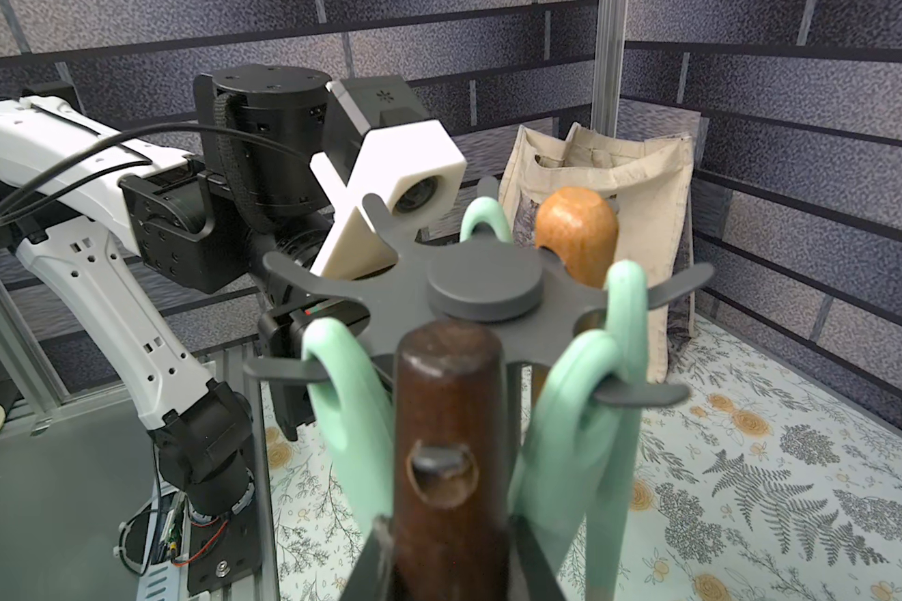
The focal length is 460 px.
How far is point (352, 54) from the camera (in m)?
0.687
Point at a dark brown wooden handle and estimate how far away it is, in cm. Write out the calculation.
Position in the image: (453, 469)
Edge pixels: (395, 497), (505, 498)
Apparent span = √((505 - 395)² + (498 - 497)²) = 110 px
Actual span ≈ 1.9 cm
Depth = focal length · actual span / apparent span = 460 · 1.9 / 110 = 7.9 cm
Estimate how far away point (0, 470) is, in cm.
60.4
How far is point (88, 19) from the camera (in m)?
0.549
